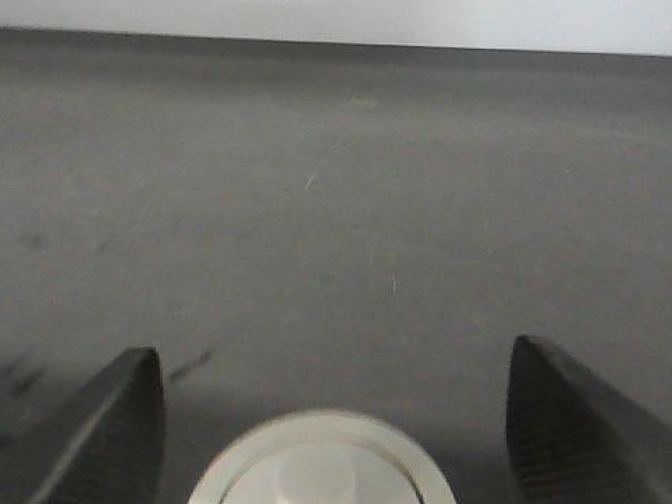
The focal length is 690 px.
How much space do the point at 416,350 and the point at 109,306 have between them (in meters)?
0.184

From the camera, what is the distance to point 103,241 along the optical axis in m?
0.469

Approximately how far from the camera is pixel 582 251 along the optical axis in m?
0.438

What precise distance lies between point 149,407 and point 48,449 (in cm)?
2.7

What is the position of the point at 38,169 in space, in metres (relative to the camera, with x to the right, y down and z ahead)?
(-0.242, -0.068, 0.559)

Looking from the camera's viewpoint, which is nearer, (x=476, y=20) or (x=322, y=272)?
(x=322, y=272)

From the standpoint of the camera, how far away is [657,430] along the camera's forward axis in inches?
3.44

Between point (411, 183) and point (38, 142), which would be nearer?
point (411, 183)

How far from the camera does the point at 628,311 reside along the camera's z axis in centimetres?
39.1

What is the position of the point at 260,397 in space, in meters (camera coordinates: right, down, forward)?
(-0.037, 0.073, 0.349)

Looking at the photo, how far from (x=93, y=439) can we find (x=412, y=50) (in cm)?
70.9

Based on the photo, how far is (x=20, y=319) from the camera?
0.406 meters

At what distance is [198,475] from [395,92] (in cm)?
44.3

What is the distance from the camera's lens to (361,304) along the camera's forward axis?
40.4cm

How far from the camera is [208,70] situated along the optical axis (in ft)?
2.382

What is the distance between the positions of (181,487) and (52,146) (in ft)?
1.267

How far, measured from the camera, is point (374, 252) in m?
0.445

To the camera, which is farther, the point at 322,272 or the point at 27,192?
the point at 27,192

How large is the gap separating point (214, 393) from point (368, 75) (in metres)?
0.436

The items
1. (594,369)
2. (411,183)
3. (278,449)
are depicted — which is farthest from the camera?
(411,183)

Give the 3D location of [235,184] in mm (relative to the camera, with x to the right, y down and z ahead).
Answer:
(-77, -52, 526)

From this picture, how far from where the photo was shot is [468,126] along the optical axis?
1.941 feet

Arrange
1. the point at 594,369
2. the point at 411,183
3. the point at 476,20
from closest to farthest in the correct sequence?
the point at 594,369 < the point at 411,183 < the point at 476,20
